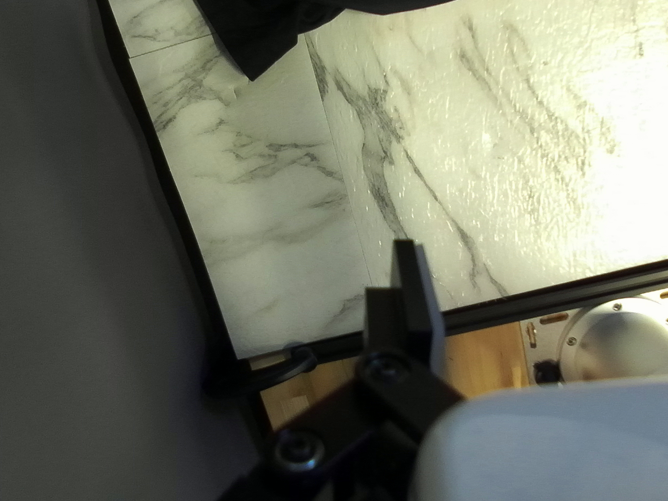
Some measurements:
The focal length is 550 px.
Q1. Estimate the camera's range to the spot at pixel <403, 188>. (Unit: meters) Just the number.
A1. 0.530

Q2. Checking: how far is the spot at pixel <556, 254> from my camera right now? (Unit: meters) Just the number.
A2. 0.544

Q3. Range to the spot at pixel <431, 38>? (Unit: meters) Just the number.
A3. 0.490

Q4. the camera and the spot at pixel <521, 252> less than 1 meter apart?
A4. Yes.

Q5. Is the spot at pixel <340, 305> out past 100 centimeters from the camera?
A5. No.

